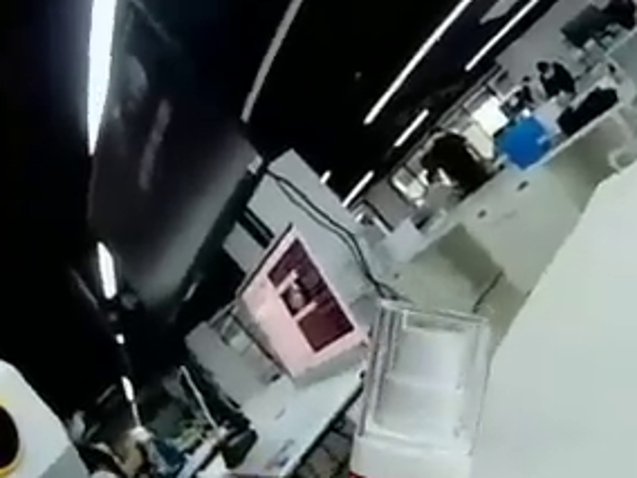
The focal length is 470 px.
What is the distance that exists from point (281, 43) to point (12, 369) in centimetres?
376.0

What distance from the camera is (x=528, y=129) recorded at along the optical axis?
273.9 centimetres

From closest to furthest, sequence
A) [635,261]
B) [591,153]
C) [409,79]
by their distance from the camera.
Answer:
[635,261] < [591,153] < [409,79]

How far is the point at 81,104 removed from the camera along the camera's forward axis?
257.3cm

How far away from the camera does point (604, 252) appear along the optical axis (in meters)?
0.682

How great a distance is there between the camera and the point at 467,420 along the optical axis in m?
0.088

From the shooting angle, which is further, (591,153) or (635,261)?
(591,153)

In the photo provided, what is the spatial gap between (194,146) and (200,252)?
195 mm

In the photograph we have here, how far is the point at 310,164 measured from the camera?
5.833 meters

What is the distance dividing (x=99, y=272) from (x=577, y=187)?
3699mm

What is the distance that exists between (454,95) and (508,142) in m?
3.054

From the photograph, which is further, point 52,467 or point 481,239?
point 481,239

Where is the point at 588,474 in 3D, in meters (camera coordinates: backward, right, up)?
(-0.303, 0.216, -0.188)

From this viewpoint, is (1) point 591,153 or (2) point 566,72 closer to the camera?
(1) point 591,153

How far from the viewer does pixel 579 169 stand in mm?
2518

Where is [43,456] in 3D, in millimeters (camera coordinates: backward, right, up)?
(-144, -108, -75)

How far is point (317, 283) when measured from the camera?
0.756 meters

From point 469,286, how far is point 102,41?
3.346 metres

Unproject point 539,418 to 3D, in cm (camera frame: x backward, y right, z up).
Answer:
(-44.0, 23.4, -18.9)

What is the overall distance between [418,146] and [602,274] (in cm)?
508.7

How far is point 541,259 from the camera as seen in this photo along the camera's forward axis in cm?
276.6

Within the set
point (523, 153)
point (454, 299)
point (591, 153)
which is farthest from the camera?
point (454, 299)

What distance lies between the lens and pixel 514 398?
20.66 inches
